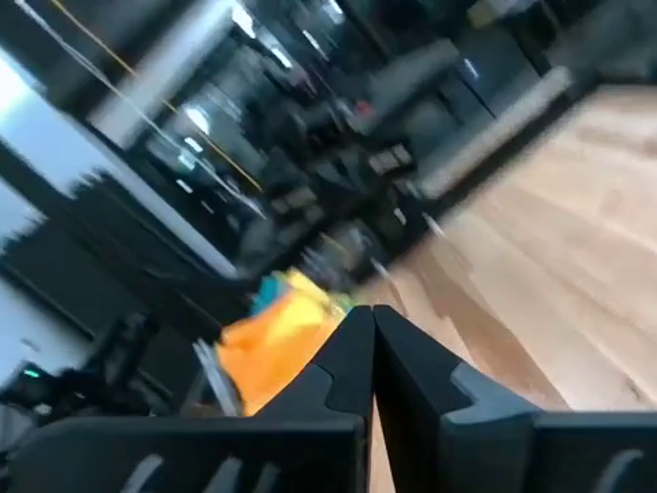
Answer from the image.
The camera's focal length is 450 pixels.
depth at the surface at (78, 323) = 282 cm
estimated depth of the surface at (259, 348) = 53 cm
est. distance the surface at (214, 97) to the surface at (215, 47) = 35 cm
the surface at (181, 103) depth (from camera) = 327 cm
